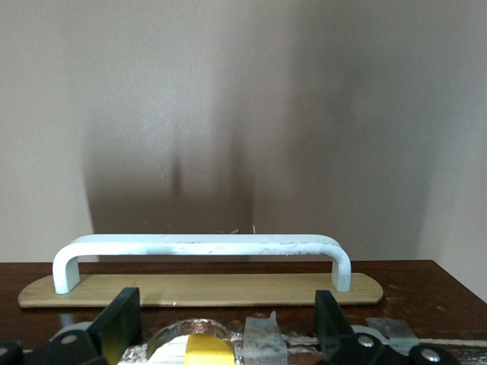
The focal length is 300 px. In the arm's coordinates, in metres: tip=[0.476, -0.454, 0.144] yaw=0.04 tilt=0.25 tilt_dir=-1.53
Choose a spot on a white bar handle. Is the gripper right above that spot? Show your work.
White bar handle: pixel (202, 246)
Where the gripper would land: (227, 297)
Offset right in the picture ≈ -0.013 m
Offset up in the picture ≈ 0.031 m
Picture right, in the arm's axes = (cos(yaw), sin(yaw)) = (cos(0.04), sin(0.04)) = (0.999, 0.040)
Picture up, in the arm's axes = (-sin(yaw), cos(yaw)) = (-0.040, 0.999)
Move = offset right · picture right + offset up · picture up = -0.013 · (0.999, 0.040) + 0.031 · (-0.040, 0.999) = (-0.014, 0.030) m
New position = tip + move = (0.476, -0.454) + (-0.014, 0.030) = (0.462, -0.424) m
Length of the move = √((-0.014)² + 0.030²) = 0.033 m
Lined up (within 0.02 m)? 0.033 ≥ 0.02, so no
